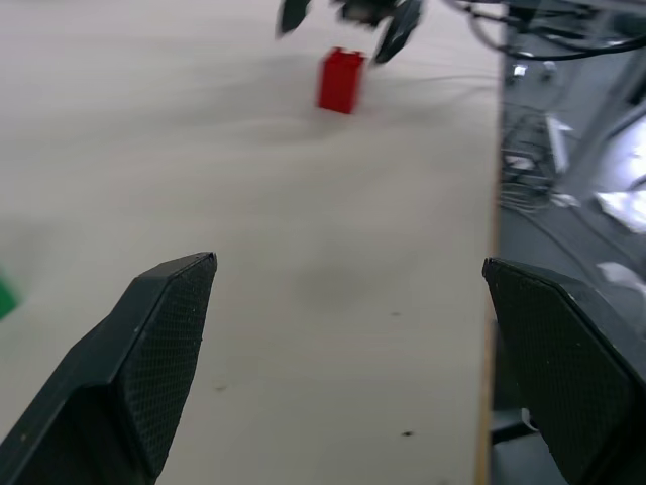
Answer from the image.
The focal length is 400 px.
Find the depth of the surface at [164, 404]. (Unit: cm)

6.9

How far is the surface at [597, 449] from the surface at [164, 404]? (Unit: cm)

7.1

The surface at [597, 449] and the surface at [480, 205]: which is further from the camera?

surface at [480, 205]

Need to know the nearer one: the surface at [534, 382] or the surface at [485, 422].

surface at [534, 382]

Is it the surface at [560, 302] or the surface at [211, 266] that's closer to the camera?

surface at [560, 302]

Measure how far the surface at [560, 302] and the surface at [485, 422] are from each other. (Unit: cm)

12.2

